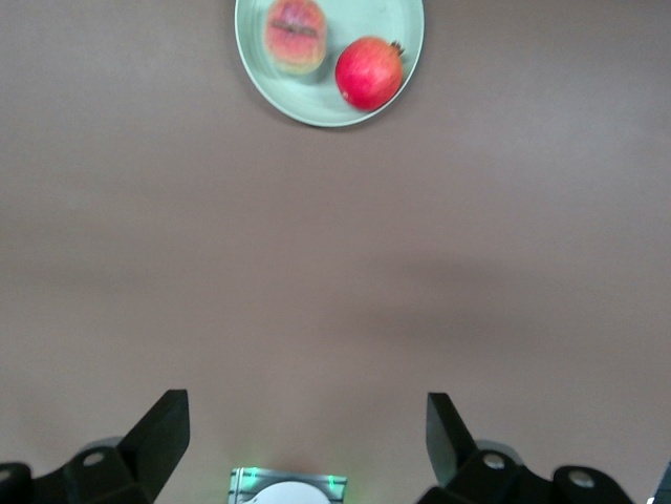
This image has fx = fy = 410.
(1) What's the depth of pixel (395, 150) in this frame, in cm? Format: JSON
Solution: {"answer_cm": 54.5}
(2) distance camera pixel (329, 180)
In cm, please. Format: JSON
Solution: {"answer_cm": 55.0}
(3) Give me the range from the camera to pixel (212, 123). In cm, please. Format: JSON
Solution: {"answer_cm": 52.3}
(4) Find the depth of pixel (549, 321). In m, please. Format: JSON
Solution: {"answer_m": 0.618}
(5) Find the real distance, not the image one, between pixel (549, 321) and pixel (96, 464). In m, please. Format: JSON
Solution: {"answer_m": 0.646}
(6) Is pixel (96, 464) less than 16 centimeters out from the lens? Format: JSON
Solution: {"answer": true}
